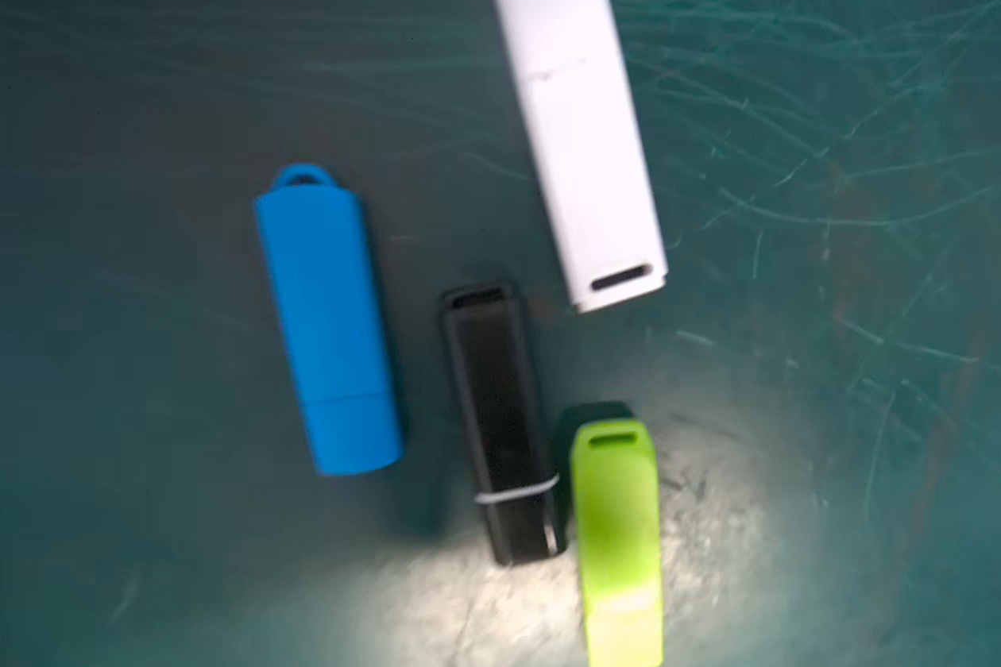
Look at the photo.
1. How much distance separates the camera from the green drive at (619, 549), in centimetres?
11.9 cm
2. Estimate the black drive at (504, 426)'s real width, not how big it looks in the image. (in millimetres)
17 mm
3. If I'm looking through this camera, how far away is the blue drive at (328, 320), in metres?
0.104 m
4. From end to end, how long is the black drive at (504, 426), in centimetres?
5.7 cm
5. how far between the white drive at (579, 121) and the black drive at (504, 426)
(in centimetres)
5.8 cm
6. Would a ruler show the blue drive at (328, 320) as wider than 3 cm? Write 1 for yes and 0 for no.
0
